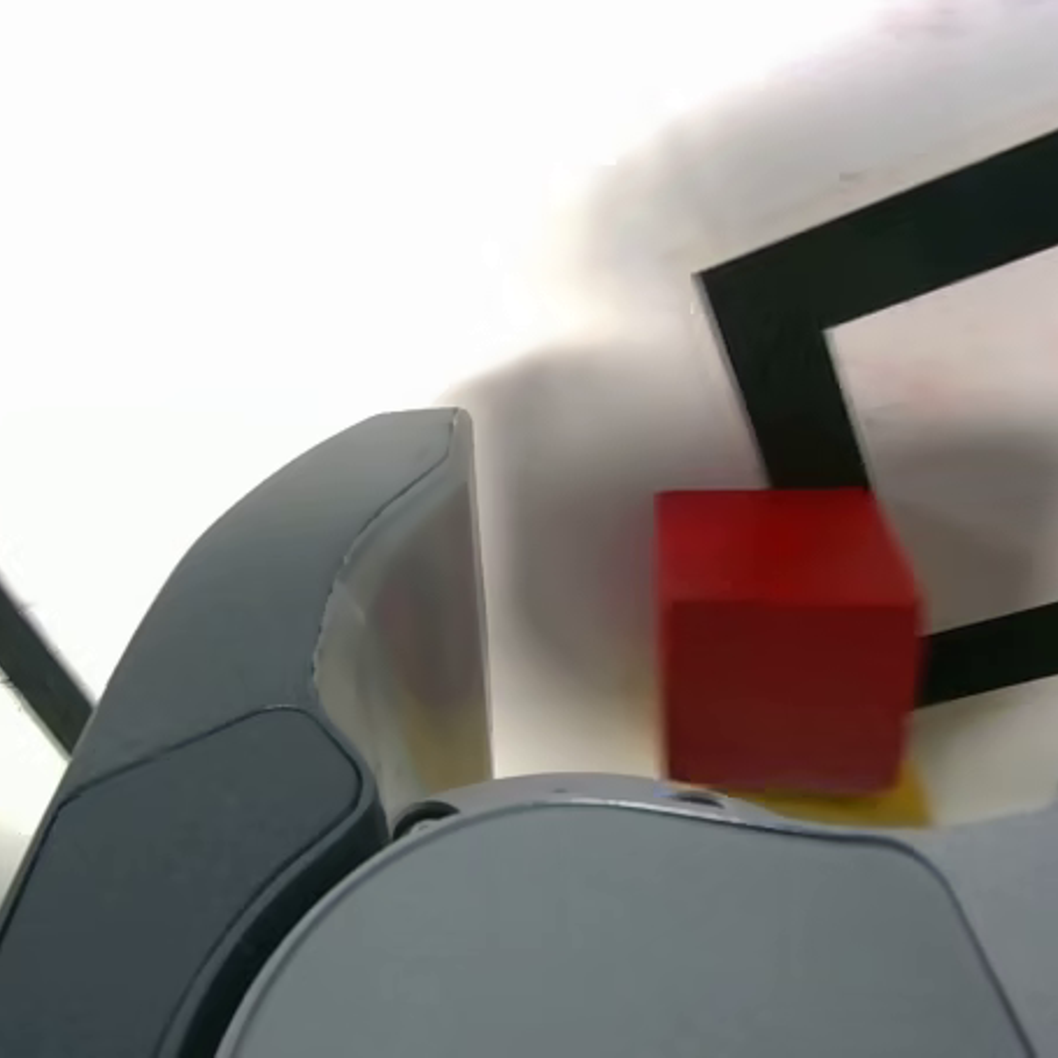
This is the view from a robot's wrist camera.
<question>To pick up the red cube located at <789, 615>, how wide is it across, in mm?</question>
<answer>Approximately 38 mm</answer>
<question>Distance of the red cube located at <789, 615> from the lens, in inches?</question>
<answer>Approximately 5.5 in</answer>
